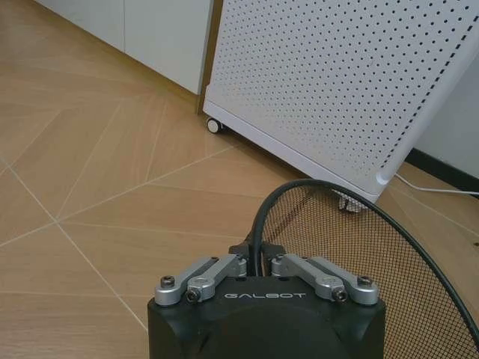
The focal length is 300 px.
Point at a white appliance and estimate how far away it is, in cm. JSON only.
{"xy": [337, 82], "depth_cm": 62.9}
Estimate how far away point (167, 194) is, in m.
0.671
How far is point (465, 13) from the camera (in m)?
0.466
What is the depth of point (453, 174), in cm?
101.7
